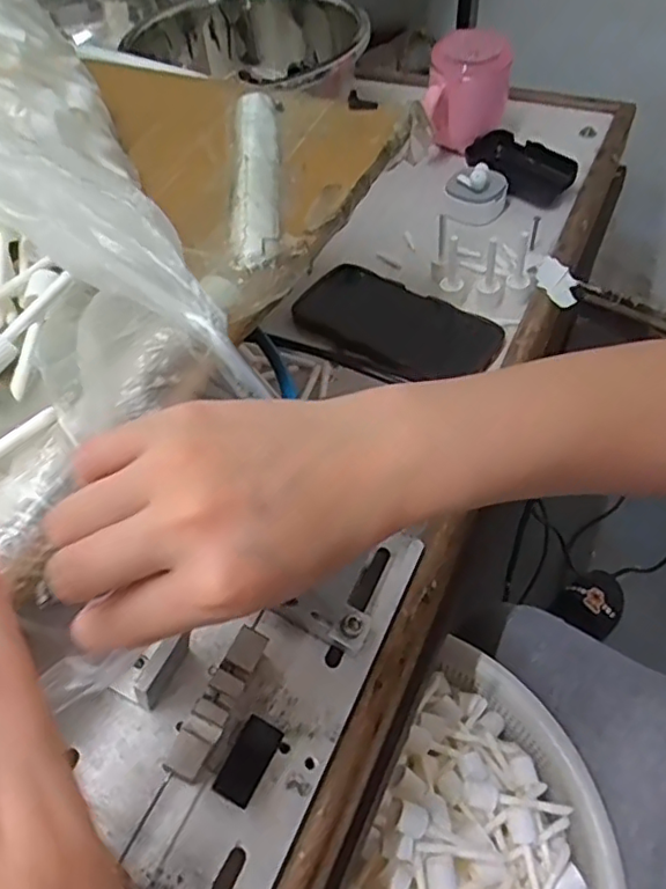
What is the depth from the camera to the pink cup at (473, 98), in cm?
66.5
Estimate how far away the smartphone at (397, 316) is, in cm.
53.4
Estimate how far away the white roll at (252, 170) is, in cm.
39.4
